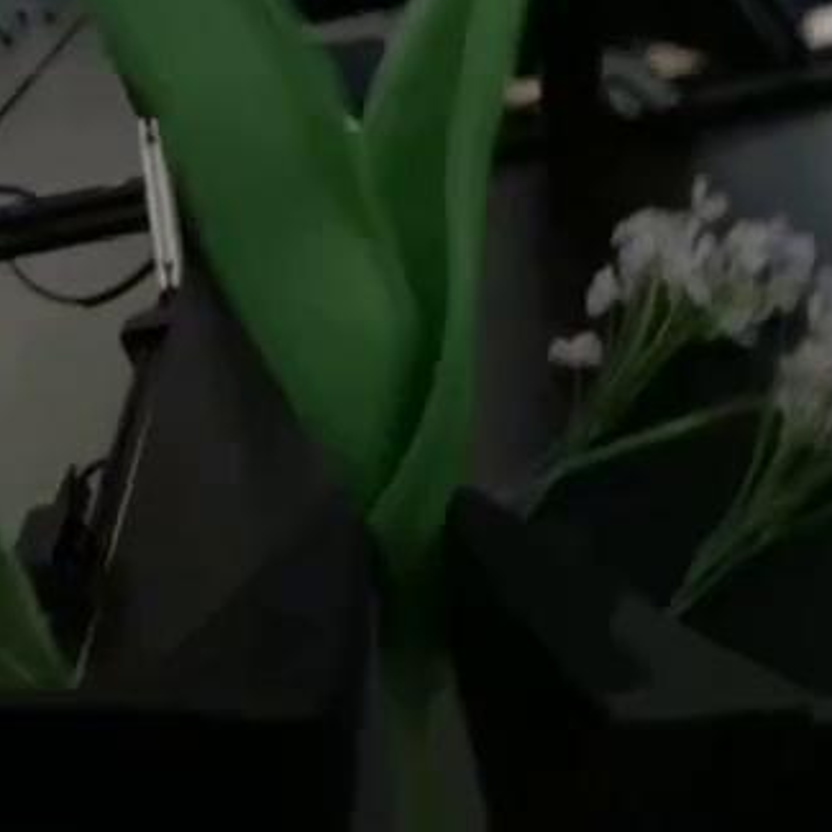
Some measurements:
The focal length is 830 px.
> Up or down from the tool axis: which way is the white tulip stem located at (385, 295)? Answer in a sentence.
In the end effector's frame, pointing straight at the white tulip stem located at (385, 295) requires the gripper to move up.
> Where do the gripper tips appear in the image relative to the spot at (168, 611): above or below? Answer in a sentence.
The gripper tips appear above the spot at (168, 611) in the image.
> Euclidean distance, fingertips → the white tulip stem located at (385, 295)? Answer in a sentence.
Measured from the fingertips, the white tulip stem located at (385, 295) is 2.9 centimetres away.
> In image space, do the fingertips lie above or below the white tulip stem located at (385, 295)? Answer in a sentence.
In the picture, the fingertips are below the white tulip stem located at (385, 295).
